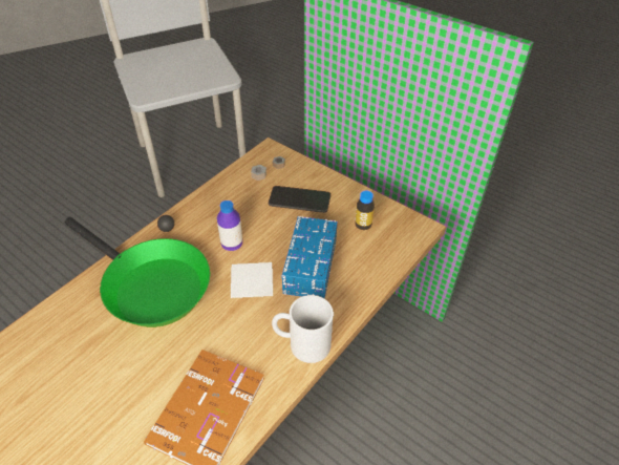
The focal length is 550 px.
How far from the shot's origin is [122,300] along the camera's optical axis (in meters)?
1.199

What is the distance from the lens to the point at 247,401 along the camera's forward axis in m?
1.030

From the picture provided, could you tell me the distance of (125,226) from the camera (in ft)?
7.286

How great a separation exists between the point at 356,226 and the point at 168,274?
46.7 centimetres

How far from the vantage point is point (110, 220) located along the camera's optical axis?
2241mm

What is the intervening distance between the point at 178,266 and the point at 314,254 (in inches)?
12.63

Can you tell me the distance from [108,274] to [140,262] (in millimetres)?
83

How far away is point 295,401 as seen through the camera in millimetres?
1056

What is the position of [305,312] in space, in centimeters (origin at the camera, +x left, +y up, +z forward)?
(0.8, -16.1, 111.3)

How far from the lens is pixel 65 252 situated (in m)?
2.121

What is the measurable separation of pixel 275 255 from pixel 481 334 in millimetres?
929

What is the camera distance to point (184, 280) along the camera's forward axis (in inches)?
48.79

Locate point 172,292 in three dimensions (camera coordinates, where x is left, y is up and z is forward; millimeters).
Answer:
(307, -134, 1217)

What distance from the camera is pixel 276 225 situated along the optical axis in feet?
4.486

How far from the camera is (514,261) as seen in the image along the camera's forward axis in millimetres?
2107

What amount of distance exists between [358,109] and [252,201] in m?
0.426

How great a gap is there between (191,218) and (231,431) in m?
0.577

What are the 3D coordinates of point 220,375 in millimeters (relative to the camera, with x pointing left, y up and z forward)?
(173, -278, 1066)
